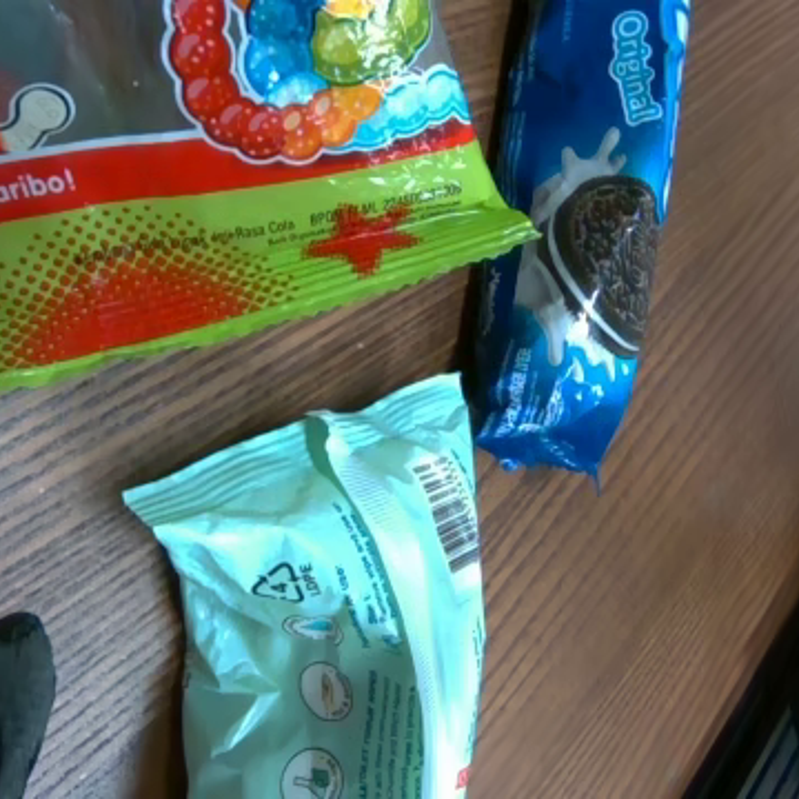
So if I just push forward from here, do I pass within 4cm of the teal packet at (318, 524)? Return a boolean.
true
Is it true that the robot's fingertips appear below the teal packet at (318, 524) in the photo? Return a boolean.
true
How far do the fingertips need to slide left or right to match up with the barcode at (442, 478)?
0.5cm right
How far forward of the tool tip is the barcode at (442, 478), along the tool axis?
around 6.5cm
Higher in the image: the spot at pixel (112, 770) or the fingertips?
the fingertips
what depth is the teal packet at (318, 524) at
around 13.1cm
